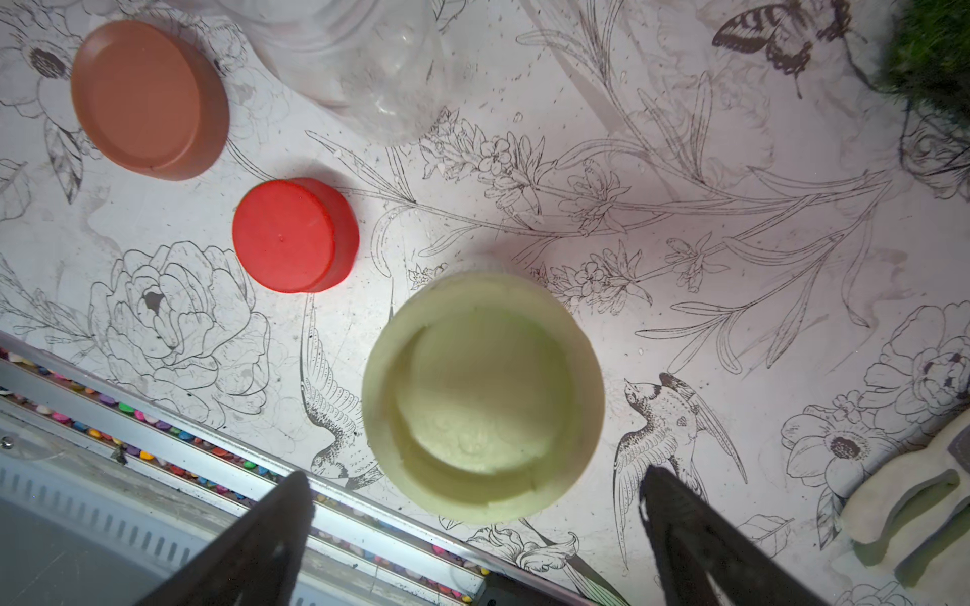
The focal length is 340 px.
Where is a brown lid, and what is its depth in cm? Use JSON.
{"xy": [146, 87], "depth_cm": 20.7}
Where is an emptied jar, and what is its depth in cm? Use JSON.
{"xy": [355, 53], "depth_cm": 12.2}
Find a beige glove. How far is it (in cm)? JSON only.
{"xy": [874, 524], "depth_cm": 25.6}
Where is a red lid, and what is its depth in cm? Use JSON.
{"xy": [294, 225], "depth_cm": 20.7}
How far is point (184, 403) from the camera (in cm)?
26.2
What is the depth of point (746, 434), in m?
0.254
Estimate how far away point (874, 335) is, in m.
0.240
